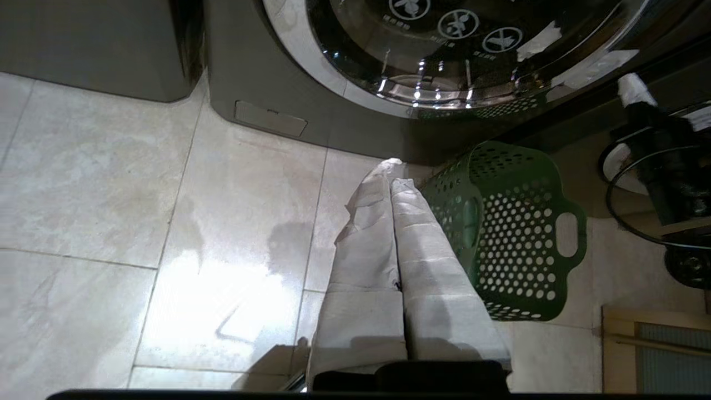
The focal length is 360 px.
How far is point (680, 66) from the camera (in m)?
0.560
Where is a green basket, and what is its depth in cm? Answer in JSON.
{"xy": [495, 198], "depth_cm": 105.3}
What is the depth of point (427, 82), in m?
0.676
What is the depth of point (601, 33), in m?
0.497
